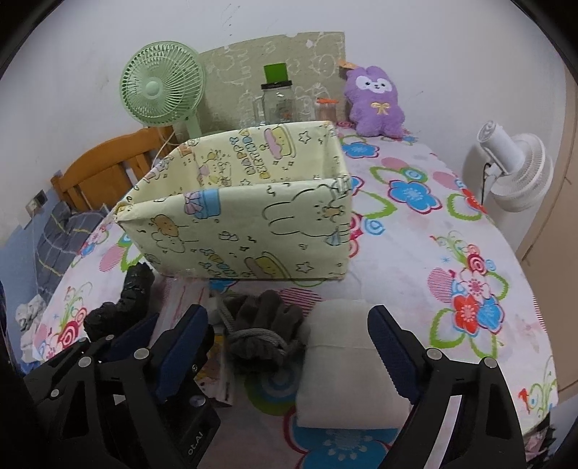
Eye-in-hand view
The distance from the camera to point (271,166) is 26.9 cm.
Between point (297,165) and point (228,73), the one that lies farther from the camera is point (228,73).
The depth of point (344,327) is 13.6 cm.
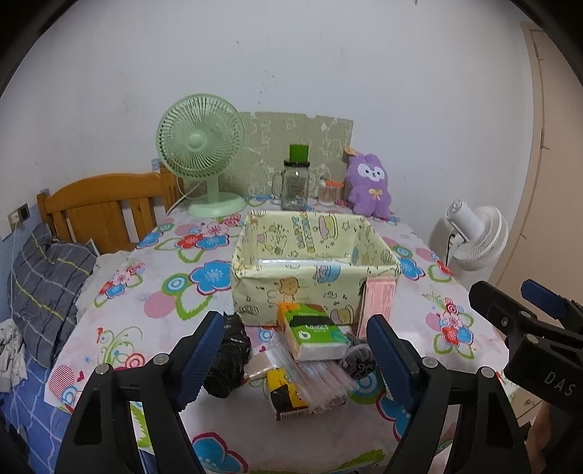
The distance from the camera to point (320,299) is 25.4 cm.
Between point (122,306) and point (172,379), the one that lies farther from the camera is point (122,306).
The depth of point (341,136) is 64.9 cm.
